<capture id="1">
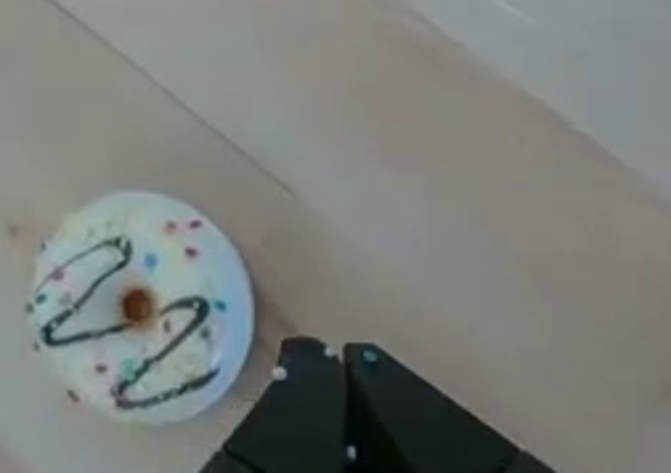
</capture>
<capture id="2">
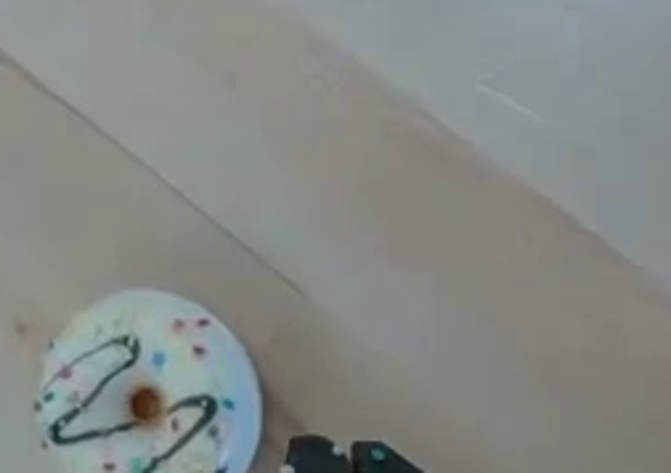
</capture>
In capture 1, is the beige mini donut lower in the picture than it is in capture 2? no
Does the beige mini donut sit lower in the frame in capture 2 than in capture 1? yes
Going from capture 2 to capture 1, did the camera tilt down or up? down
